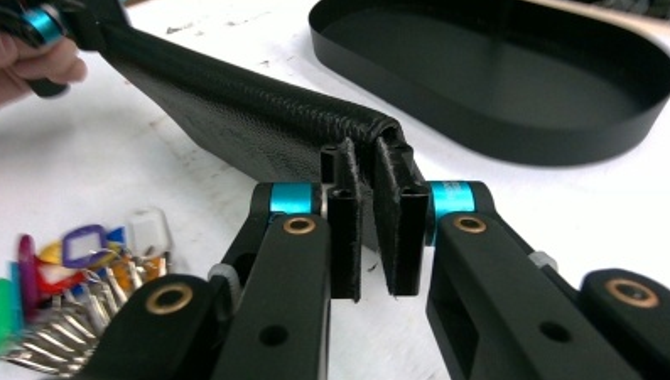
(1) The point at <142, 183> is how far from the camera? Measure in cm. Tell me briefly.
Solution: About 25.1 cm from the camera.
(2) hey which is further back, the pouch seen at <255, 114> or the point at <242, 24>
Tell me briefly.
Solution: Looks like the point at <242, 24>.
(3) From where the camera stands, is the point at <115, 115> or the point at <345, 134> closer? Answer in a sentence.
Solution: The point at <345, 134> sits closer.
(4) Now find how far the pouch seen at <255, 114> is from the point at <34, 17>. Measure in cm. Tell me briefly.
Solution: Best guess: 12.5 cm.
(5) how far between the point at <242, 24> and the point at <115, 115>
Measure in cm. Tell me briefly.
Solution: Best guess: 18.5 cm.
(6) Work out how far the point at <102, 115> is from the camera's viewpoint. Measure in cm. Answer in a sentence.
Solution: It's about 31.7 cm away.
